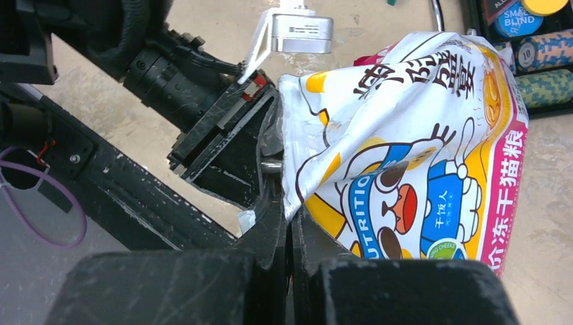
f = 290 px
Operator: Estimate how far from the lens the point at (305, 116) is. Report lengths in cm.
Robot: Approximately 13.2 centimeters
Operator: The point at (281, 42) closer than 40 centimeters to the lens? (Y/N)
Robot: Y
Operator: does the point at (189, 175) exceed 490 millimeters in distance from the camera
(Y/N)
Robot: N
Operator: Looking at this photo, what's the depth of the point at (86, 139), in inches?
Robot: Approximately 17.5 inches
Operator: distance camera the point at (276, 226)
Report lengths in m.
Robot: Approximately 0.101 meters
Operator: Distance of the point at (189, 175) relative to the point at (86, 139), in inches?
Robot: Approximately 12.7 inches
